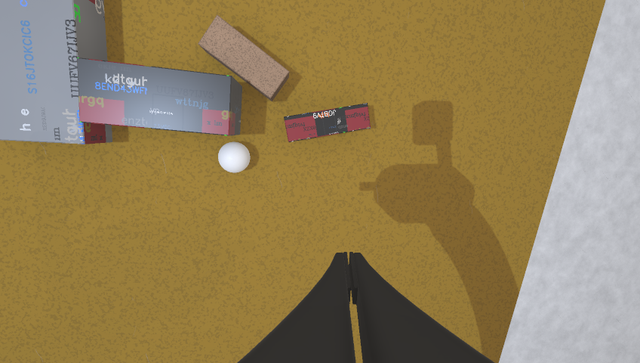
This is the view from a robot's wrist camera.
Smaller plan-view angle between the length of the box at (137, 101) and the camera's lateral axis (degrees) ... 5 deg
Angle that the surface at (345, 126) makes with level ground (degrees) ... 0 deg
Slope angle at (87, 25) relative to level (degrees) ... 90 deg
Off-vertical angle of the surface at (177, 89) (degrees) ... 90 deg
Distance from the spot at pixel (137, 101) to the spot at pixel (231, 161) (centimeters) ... 9.5 cm
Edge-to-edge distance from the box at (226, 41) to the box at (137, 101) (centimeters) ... 0.6 cm
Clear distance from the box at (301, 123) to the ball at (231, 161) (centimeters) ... 4.5 cm
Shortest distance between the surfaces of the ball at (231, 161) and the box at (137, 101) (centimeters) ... 0.8 cm
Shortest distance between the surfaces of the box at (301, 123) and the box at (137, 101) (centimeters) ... 4.8 cm
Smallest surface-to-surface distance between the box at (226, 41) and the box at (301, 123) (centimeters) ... 2.2 cm
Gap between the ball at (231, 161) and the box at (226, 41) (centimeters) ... 5.7 cm
